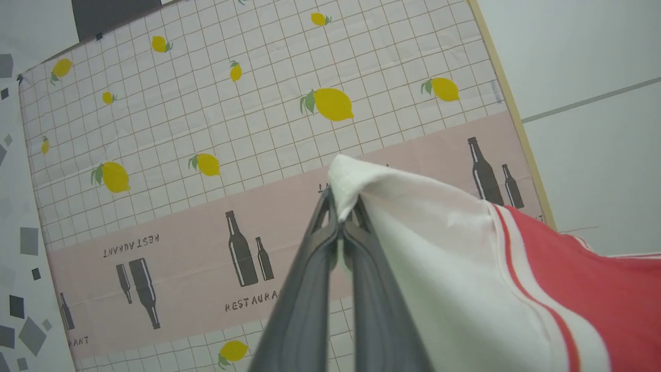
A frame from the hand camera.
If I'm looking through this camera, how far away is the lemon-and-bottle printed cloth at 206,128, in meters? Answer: 0.607 meters
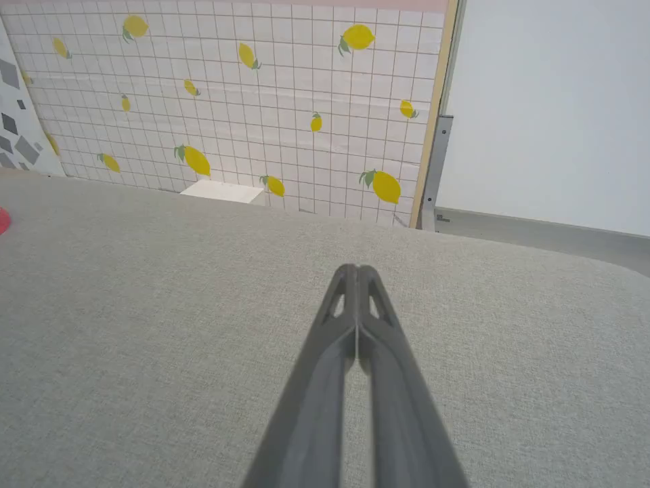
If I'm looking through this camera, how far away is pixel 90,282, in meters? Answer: 0.335 meters
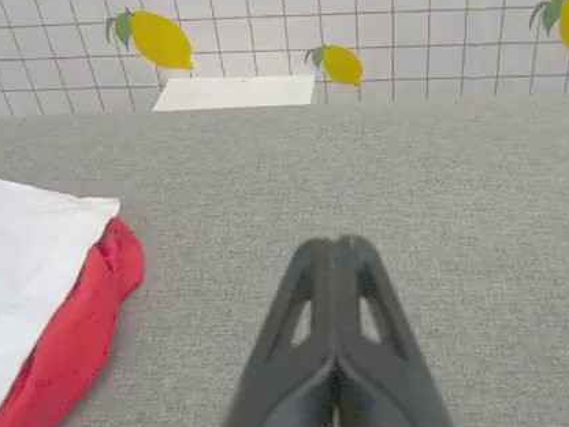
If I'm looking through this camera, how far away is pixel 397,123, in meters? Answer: 0.425 meters
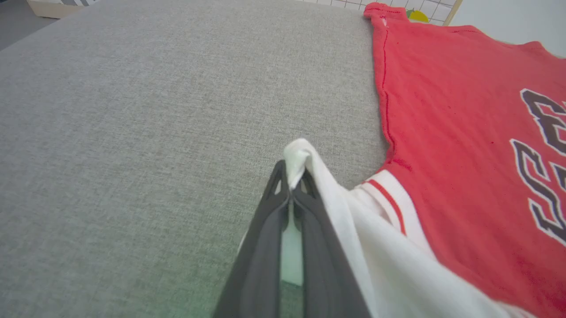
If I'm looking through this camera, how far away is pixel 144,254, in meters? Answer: 0.108 meters
